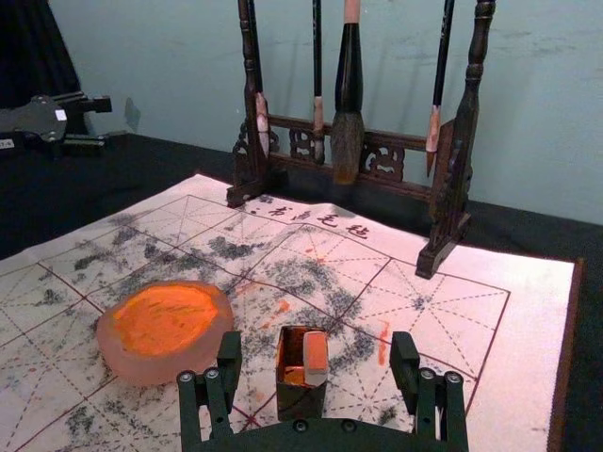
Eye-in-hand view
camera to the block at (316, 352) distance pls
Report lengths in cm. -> Approx. 18.0 cm.
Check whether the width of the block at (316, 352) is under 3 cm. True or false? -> True.
